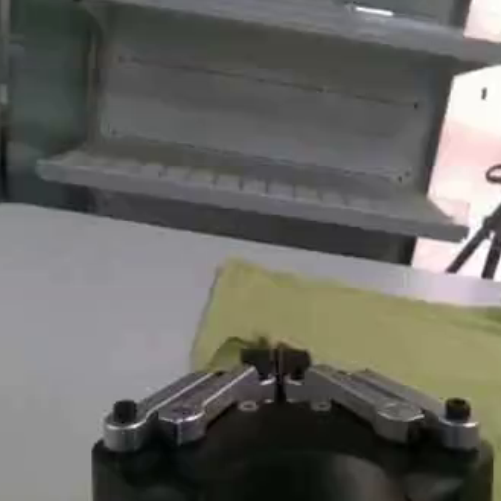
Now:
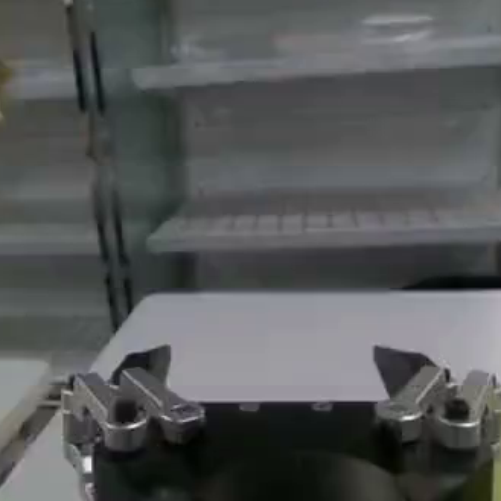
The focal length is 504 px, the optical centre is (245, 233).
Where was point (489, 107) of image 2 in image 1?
[419, 107]
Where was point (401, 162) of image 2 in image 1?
[325, 143]
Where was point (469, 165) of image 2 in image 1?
[390, 161]
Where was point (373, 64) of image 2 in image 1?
[315, 24]
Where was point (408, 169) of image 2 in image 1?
[331, 153]
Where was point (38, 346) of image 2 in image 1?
out of view
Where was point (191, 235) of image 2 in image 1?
[88, 169]
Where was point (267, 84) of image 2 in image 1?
[204, 31]
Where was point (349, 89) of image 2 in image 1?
[288, 56]
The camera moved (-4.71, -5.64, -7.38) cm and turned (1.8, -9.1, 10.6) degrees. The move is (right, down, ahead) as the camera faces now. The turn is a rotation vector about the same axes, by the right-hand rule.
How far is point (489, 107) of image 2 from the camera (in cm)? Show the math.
In image 1: (419, 107)
Lens distortion: small
Without the rotation = (419, 107) rotated by (-1.8, 9.1, -10.6) degrees = (485, 77)
Parallax in y = 77 - 107 = -30 px
Pixels from centre = 77 - 233 = -156 px
Depth = (focal length * move down - pixels from centre * move ahead) / parallax = (504 * (-5.64) - (-156) * (-7.38)) / (-30) = (-2842.56 - 1151.28) / (-30) = -3993.84 / (-30) = 133.1 cm
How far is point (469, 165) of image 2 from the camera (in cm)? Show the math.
In image 1: (390, 161)
Lens distortion: small
Without the rotation = (390, 161) rotated by (-1.8, 9.1, -10.6) degrees = (465, 139)
Parallax in y = 139 - 165 = -26 px
Pixels from centre = 139 - 233 = -94 px
Depth = (focal length * move down - pixels from centre * move ahead) / parallax = (504 * (-5.64) - (-94) * (-7.38)) / (-26) = (-2842.56 - 693.72) / (-26) = -3536.28 / (-26) = 136.0 cm
